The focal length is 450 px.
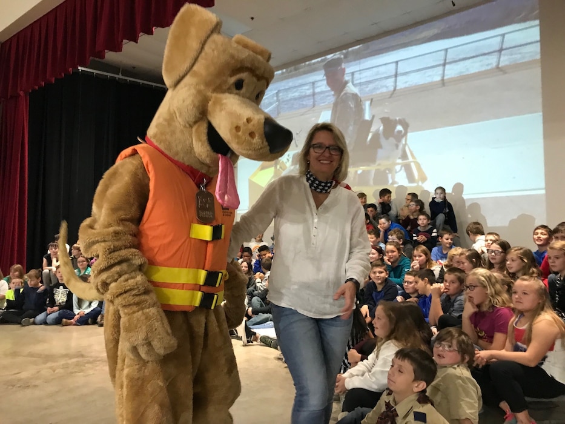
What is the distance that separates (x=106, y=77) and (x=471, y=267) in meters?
7.04

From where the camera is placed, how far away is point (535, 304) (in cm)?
230

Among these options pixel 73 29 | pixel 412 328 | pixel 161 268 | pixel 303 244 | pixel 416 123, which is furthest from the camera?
pixel 416 123

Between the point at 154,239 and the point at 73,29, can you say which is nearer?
the point at 154,239

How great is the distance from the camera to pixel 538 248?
4.47 meters

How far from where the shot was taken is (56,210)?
7684 mm

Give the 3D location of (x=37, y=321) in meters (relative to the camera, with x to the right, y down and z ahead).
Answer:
(-2.82, 1.26, 5.18)

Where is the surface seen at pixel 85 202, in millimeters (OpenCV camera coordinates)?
(-3464, -175, 7906)

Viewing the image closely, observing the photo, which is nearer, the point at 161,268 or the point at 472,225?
the point at 161,268

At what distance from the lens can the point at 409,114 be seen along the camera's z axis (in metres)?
6.34

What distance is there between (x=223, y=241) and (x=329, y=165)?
47 centimetres

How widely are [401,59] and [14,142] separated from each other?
19.0 feet

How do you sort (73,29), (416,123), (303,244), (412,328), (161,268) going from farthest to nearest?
1. (416,123)
2. (73,29)
3. (412,328)
4. (303,244)
5. (161,268)

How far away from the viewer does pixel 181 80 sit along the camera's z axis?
1.38 m

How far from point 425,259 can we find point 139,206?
3.24m

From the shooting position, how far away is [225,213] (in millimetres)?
1436

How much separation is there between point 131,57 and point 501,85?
5.72m

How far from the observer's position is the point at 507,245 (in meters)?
3.80

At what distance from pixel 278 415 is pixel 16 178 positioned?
6077 mm

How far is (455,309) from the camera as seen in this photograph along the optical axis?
300 centimetres

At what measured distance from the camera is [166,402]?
121 centimetres

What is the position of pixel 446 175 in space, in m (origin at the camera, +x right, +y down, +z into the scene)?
(2.15, -0.48, 5.91)
